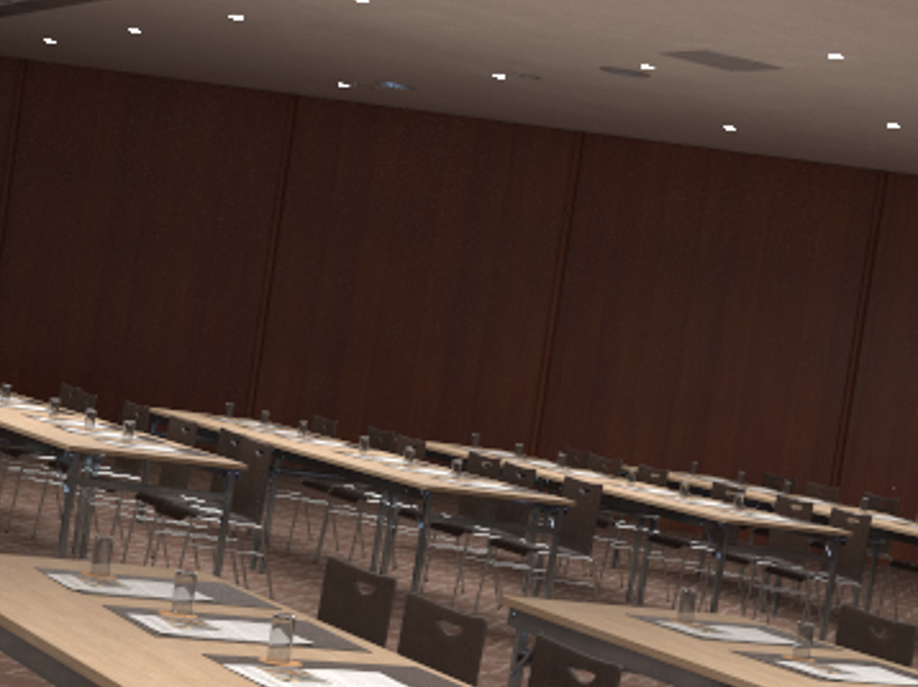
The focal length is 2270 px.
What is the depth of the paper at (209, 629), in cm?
572.5
